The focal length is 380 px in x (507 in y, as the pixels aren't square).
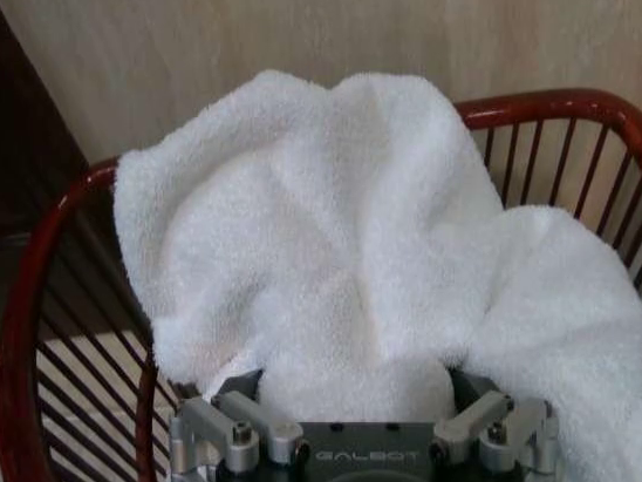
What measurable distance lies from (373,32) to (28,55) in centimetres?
27.2

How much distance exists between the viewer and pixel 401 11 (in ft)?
0.97

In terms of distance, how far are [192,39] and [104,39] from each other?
0.07 meters

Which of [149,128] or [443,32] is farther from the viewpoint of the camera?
[149,128]

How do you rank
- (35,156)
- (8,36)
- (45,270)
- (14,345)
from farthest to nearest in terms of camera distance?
(35,156) → (8,36) → (45,270) → (14,345)

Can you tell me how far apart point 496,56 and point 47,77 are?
37.2 centimetres

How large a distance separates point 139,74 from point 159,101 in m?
0.02

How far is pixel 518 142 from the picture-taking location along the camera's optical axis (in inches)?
12.33

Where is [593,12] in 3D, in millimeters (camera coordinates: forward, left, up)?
(293, -216, 136)

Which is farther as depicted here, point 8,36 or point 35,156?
point 35,156

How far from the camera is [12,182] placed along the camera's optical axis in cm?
53.9

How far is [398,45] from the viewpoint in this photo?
0.31 m

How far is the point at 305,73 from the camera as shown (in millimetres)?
323

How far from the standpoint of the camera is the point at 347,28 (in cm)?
30.2

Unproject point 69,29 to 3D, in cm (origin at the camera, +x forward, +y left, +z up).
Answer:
(30.6, 19.6, 12.3)

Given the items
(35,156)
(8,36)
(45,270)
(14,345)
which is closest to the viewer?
(14,345)

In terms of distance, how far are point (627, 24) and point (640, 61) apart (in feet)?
0.11

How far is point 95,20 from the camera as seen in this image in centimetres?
30.1

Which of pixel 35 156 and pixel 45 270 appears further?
pixel 35 156

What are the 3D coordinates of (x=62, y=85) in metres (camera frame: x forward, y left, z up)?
(0.328, 0.217, 0.098)

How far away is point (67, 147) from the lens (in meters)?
0.34

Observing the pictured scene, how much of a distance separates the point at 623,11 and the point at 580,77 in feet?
0.15

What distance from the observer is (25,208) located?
1.861 feet
